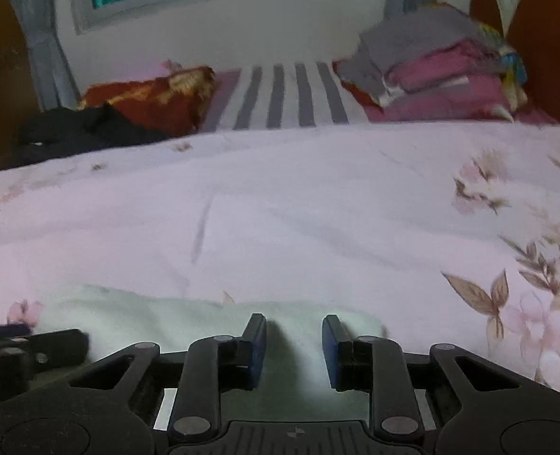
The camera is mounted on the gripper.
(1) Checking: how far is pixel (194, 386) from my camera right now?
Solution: Close to 7.0 centimetres.
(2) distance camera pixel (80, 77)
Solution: 161.9 centimetres, roughly.
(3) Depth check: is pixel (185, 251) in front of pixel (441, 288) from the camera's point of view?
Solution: no
